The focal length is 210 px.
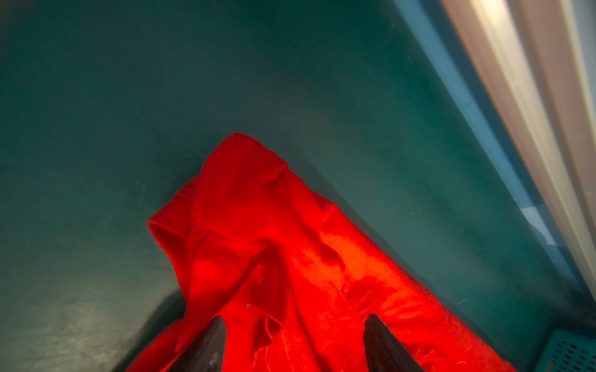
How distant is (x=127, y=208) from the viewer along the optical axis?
0.109 m

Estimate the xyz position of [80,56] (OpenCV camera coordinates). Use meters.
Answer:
(-0.095, -0.056, 0.092)

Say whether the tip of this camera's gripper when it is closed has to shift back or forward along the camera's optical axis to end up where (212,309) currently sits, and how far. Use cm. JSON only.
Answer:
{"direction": "forward", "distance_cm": 2.4}

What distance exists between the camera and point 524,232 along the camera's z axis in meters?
0.294

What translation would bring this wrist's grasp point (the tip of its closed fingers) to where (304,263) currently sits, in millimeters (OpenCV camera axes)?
(7, -4, 50)

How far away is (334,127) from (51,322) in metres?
0.188

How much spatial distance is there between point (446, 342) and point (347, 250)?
19.5 cm

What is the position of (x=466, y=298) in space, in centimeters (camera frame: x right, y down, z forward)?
(21.8, 12.7, 26.5)

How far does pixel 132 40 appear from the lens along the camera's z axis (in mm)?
98

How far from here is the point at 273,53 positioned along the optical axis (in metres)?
0.123

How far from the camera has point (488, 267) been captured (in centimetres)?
27.3

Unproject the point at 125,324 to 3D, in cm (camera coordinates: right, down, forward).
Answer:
(-9.7, 7.1, 11.8)

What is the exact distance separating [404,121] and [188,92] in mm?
158

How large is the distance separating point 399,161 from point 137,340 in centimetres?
21.7

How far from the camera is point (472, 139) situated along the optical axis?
0.208 m

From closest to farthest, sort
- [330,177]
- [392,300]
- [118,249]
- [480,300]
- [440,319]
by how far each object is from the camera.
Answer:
1. [118,249]
2. [330,177]
3. [392,300]
4. [440,319]
5. [480,300]

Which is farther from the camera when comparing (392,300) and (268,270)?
(392,300)

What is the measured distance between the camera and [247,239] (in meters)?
0.113

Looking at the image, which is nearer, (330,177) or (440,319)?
(330,177)

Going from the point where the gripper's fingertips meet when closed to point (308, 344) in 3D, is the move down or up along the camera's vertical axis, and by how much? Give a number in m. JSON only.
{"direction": "down", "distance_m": 0.063}

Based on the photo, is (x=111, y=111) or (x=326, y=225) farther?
(x=326, y=225)

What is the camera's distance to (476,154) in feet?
0.708

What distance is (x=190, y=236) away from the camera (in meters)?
0.104

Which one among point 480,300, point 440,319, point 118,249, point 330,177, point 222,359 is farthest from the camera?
point 480,300

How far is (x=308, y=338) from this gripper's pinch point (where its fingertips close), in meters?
0.095

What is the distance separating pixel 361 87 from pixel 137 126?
0.139 meters

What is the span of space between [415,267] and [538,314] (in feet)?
1.295
